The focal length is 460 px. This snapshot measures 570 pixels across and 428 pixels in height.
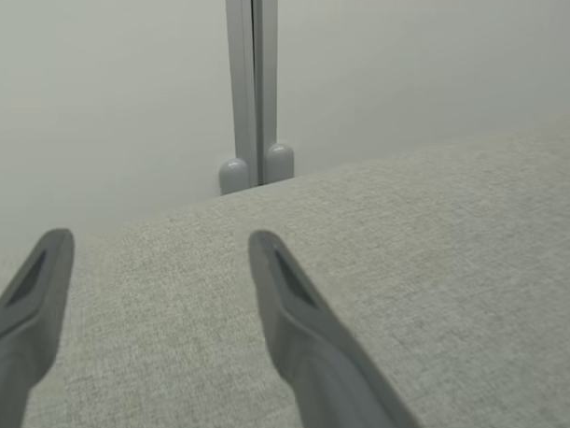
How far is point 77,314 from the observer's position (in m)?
0.212

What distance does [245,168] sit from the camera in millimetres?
612

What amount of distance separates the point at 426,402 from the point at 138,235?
0.589ft

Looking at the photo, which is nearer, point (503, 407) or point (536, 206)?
point (503, 407)

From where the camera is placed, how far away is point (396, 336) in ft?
0.642

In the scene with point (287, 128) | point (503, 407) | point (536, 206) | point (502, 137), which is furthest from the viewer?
point (287, 128)

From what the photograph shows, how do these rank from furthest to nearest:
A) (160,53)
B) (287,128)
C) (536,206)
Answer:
(287,128), (160,53), (536,206)

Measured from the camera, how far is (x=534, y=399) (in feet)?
0.568

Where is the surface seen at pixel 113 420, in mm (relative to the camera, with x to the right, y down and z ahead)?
(-63, 77, 162)

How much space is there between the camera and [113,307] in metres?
0.216

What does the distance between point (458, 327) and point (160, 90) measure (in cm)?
41.9

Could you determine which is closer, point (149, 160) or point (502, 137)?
point (502, 137)

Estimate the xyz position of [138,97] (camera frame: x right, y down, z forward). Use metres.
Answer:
(-0.164, -0.135, 0.505)

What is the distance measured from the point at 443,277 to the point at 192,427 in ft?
0.427

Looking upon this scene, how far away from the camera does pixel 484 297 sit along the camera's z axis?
0.703 feet

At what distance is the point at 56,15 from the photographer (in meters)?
0.424

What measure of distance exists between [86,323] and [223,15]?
0.405 m

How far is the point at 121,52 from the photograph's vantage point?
0.471 metres

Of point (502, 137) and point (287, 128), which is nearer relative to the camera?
point (502, 137)

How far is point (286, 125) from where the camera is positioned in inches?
24.68

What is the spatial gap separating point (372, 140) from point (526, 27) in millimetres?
257

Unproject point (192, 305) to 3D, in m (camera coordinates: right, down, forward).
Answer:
(-0.043, 0.043, 0.215)

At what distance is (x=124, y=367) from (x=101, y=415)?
0.023 meters
